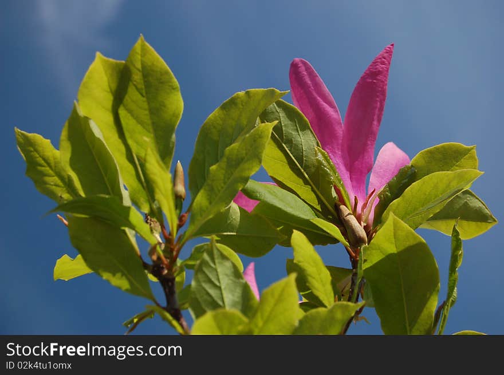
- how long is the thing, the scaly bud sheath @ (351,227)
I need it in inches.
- 1.0 inches
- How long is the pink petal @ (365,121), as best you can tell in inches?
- 3.5 inches
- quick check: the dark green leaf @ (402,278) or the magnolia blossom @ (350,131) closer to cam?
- the dark green leaf
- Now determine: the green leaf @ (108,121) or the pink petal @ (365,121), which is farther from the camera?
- the pink petal
